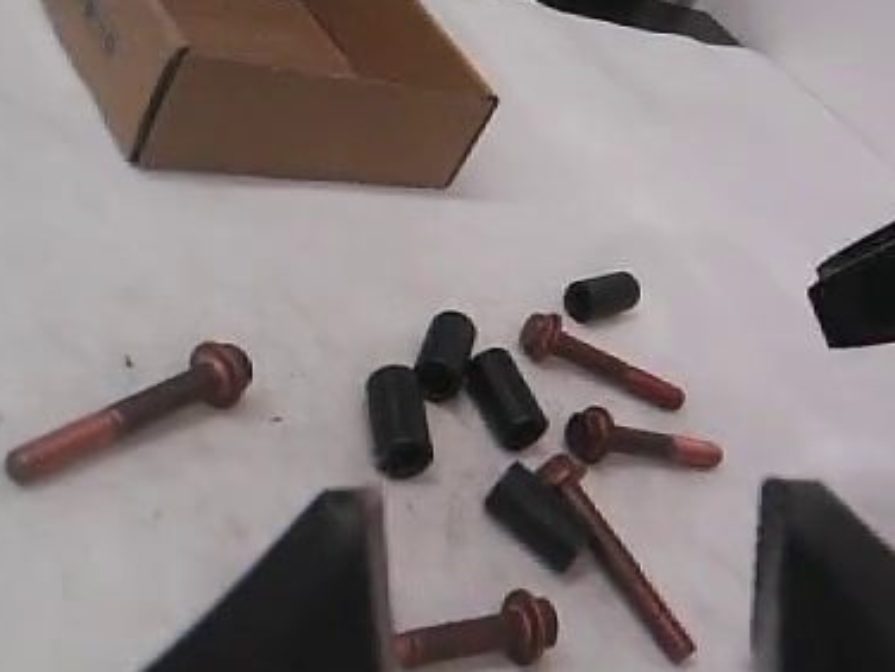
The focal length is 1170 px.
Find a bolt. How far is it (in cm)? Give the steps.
Position in the image: (115, 418)
Edges: (5, 460), (249, 362)
Size in the image = √((249 - 5)² + (460 - 362)²) = 263 px
Actual size ≈ 7.2 cm
Depth = focal length × actual size / size in the image = 1170 × 7.2 / 263 = 32.0 cm
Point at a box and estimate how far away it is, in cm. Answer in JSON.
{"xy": [308, 117], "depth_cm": 43.8}
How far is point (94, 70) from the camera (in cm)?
42.7
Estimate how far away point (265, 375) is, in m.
0.361
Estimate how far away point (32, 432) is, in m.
0.301
